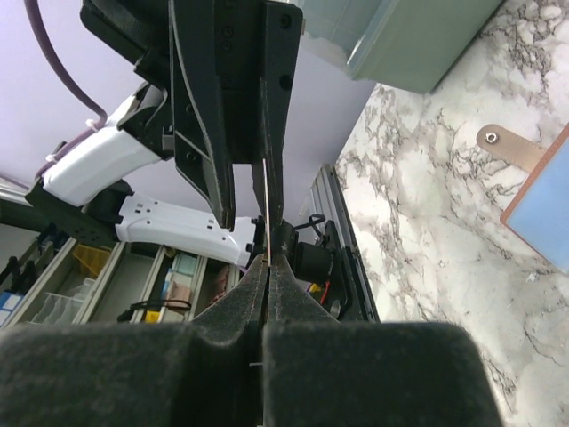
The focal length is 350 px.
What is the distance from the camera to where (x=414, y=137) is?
45.5 centimetres

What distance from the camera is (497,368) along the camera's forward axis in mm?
254

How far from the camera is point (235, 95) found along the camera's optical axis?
21.2 cm

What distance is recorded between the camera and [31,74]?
61.9cm

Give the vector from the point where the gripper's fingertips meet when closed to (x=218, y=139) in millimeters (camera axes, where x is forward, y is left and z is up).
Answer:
(25, 29, 58)

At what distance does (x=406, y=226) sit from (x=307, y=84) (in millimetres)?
428

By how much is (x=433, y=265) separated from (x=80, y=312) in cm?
238.2

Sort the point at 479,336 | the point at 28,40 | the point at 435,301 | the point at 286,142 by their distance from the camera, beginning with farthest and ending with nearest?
the point at 286,142 → the point at 28,40 → the point at 435,301 → the point at 479,336

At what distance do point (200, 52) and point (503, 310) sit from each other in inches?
10.76

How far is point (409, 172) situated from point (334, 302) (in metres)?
0.222

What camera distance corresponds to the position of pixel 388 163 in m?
0.506

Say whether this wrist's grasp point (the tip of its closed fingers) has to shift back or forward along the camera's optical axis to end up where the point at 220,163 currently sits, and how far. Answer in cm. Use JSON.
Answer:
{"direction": "forward", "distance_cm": 2.3}

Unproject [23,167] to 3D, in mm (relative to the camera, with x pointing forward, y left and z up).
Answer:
(742, 568, 104)

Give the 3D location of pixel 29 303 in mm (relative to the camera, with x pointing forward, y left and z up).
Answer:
(2017, 1509, -514)

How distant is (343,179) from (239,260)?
0.261 m

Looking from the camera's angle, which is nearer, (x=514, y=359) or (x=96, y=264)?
(x=514, y=359)

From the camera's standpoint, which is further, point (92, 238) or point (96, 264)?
point (96, 264)

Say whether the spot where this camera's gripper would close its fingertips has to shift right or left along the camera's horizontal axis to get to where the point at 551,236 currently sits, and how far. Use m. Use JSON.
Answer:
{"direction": "right", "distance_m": 0.182}

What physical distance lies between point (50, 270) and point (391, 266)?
2.427m

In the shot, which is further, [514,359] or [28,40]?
[28,40]

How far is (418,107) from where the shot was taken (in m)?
0.469

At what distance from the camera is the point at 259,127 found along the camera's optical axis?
0.675 ft

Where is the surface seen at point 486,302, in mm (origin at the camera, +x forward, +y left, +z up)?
(279, -161, -70)

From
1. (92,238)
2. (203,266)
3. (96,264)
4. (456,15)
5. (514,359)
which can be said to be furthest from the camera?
(203,266)

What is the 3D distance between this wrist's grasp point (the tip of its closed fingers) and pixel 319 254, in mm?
421

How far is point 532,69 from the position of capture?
0.300 metres

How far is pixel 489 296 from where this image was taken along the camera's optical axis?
27.8 centimetres
